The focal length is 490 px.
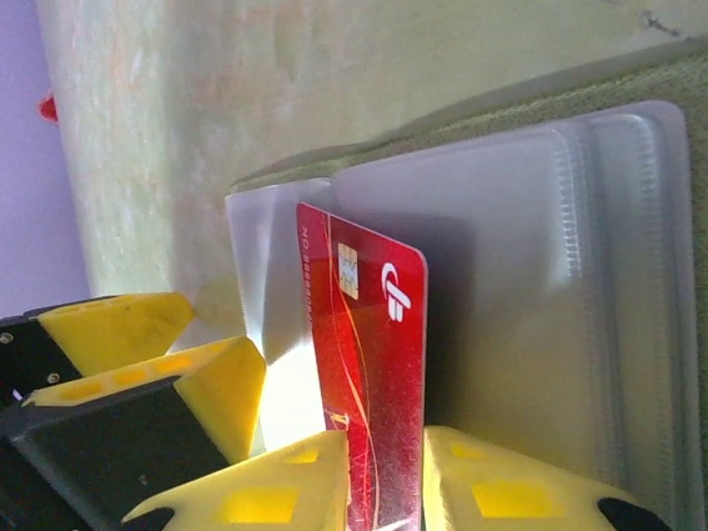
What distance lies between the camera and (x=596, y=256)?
0.249 feet

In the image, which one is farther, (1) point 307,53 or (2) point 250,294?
(2) point 250,294

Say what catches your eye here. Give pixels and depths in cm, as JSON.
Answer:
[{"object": "open card holder", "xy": [533, 272], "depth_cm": 8.6}, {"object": "red credit card", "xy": [367, 387], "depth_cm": 10.5}]

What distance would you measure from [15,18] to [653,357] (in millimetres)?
675

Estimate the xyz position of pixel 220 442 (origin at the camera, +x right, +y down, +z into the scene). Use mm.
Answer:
(-37, 49, 137)

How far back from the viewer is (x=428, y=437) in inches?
3.31

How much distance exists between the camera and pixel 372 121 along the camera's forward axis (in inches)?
4.52

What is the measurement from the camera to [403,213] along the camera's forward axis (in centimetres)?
10.4

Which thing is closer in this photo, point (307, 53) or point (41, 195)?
point (307, 53)

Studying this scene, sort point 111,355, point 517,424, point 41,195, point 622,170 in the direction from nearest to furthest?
point 622,170 < point 517,424 < point 111,355 < point 41,195

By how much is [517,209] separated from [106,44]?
29.9 cm

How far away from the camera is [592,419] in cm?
8.1

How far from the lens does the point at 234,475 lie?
74 mm

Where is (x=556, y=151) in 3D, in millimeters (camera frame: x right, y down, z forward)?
(33, -19, 78)

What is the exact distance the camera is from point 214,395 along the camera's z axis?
13.8cm

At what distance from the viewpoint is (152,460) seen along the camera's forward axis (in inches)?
4.98

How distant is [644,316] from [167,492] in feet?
0.25

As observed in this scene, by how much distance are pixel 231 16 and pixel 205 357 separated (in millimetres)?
111
